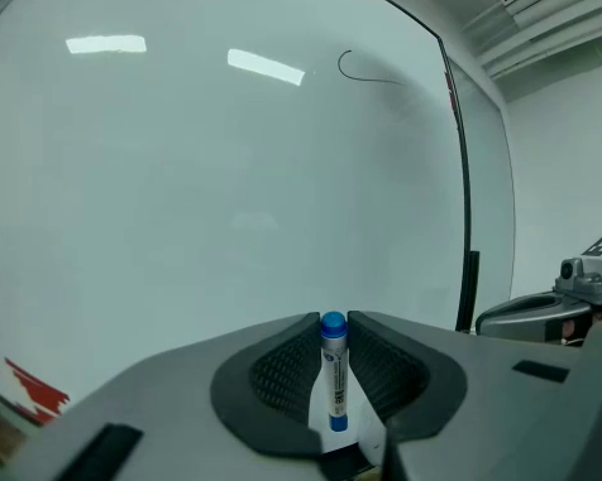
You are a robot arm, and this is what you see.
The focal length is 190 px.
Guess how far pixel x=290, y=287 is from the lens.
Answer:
About 18.3 cm.
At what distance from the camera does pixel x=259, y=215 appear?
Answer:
About 17.2 cm.
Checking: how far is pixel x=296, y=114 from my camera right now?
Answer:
About 17.6 cm.
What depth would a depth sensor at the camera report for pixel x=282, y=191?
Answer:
About 17.7 cm.
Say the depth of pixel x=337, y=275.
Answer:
About 19.6 cm.
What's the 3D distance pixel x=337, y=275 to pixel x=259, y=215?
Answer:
About 9.9 cm.
